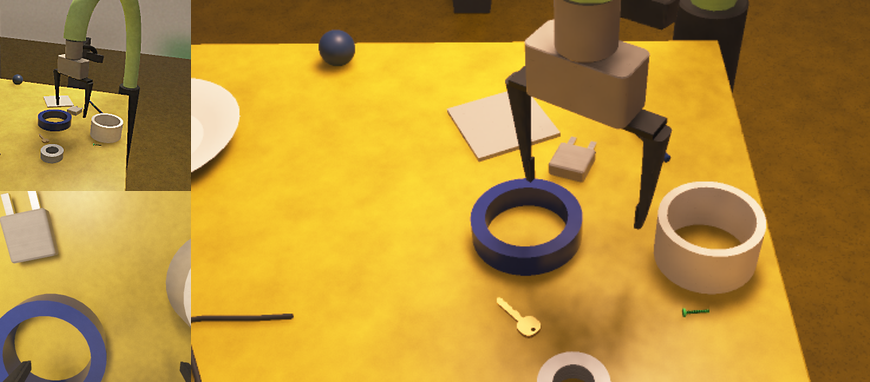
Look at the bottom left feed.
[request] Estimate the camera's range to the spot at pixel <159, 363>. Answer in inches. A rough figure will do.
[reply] 8 in.
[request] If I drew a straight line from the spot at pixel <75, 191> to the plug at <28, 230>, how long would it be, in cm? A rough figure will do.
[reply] 5 cm.
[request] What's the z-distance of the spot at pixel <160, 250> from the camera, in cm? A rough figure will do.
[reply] 19 cm.
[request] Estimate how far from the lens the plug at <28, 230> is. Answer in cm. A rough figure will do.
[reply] 18 cm.
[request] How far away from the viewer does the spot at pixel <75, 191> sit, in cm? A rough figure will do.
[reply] 18 cm.
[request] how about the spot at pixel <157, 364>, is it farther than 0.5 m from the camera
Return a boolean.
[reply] False
